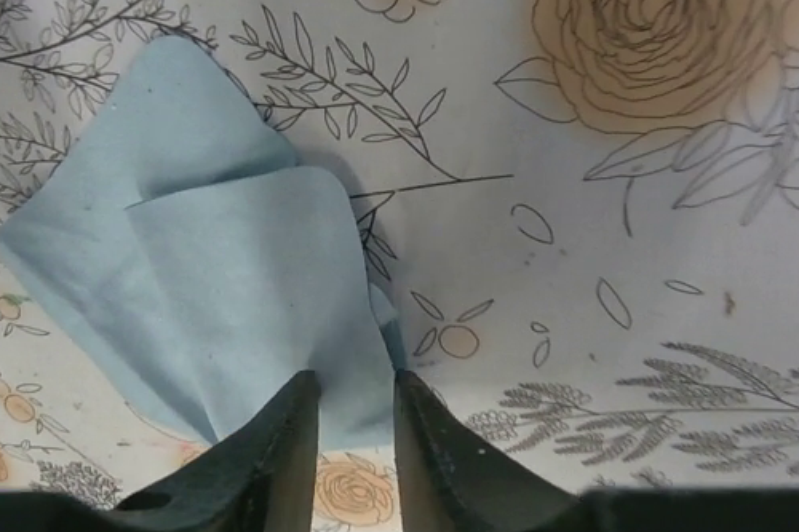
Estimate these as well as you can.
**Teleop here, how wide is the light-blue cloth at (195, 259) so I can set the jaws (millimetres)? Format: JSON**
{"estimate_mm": 104}

